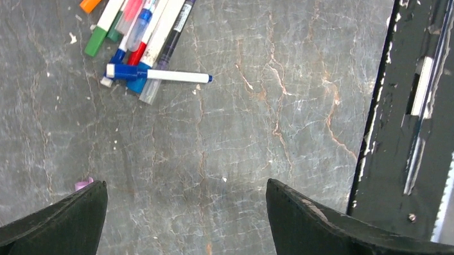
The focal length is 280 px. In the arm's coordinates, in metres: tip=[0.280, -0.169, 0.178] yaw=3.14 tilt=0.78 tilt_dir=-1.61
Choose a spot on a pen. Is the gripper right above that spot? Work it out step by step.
Pen: pixel (149, 91)
Spot straight below the gripper: (181, 153)
Offset right in the image ≈ -0.033 m
Offset up in the image ≈ 0.068 m
Image right, in the arm's axes = (cos(yaw), sin(yaw)) = (cos(3.14), sin(3.14)) = (-1.000, 0.002)
Image up, in the arm's axes = (-sin(yaw), cos(yaw)) = (-0.002, -1.000)
Move = offset right · image right + offset up · image up = -0.033 · (-1.000, 0.002) + 0.068 · (-0.002, -1.000) = (0.033, -0.068) m
Target = tip + move = (0.280, -0.169) + (0.033, -0.068) = (0.313, -0.237) m
Distance to move = √(0.033² + (-0.068)²) = 0.076 m
Lined up (within 0.02 m)? 0.076 ≥ 0.02, so no
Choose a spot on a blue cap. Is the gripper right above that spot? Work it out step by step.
Blue cap: pixel (134, 85)
Spot straight below the gripper: (181, 153)
Offset right in the image ≈ -0.049 m
Offset up in the image ≈ 0.074 m
Image right, in the arm's axes = (cos(yaw), sin(yaw)) = (cos(3.14), sin(3.14)) = (-1.000, 0.002)
Image up, in the arm's axes = (-sin(yaw), cos(yaw)) = (-0.002, -1.000)
Move = offset right · image right + offset up · image up = -0.049 · (-1.000, 0.002) + 0.074 · (-0.002, -1.000) = (0.049, -0.074) m
Target = tip + move = (0.280, -0.169) + (0.049, -0.074) = (0.329, -0.243) m
Distance to move = √(0.049² + (-0.074)²) = 0.089 m
Lined up (within 0.02 m)? 0.089 ≥ 0.02, so no
